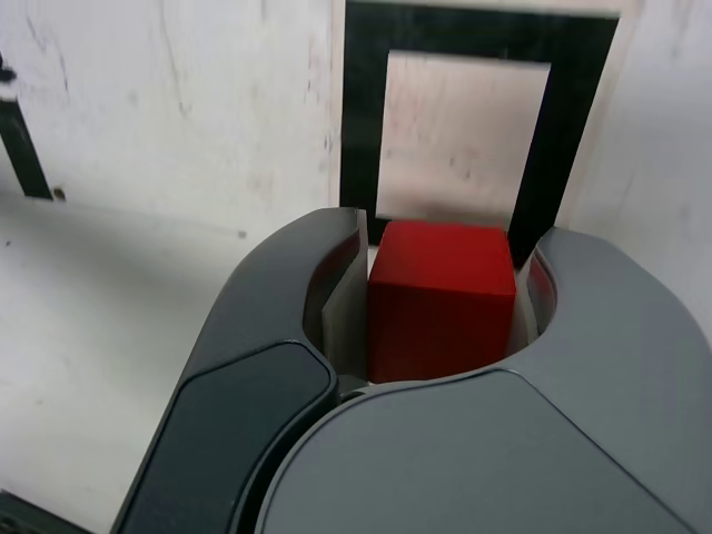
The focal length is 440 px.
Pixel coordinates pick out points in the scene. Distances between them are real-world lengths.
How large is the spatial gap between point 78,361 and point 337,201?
0.258m

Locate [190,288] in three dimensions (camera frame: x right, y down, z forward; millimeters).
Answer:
(-98, 13, 263)

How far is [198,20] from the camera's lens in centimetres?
18.1

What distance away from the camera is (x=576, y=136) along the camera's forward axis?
6.67 inches

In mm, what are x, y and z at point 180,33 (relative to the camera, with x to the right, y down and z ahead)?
(-74, -101, 186)

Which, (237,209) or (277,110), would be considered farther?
(237,209)

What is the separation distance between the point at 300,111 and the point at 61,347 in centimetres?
27.3

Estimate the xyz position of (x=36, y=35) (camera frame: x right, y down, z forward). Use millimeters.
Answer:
(-148, -109, 201)

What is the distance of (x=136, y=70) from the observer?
0.199m

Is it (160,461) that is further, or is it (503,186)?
(503,186)

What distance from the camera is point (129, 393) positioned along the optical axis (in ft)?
1.103

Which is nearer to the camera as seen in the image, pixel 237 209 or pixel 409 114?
pixel 409 114

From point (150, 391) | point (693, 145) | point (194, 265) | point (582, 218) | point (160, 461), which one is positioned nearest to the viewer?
point (160, 461)

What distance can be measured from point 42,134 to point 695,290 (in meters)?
0.330

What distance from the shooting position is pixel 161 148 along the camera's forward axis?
217 mm

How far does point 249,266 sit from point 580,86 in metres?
0.143

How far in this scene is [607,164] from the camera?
172mm

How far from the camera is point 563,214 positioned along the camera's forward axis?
0.612 ft

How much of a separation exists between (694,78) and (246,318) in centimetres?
17.4

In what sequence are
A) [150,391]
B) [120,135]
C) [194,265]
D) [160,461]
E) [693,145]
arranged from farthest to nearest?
[150,391], [194,265], [120,135], [693,145], [160,461]

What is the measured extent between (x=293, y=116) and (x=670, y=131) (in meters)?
0.150

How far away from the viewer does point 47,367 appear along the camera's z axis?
1.136 ft

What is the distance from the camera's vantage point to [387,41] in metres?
0.168
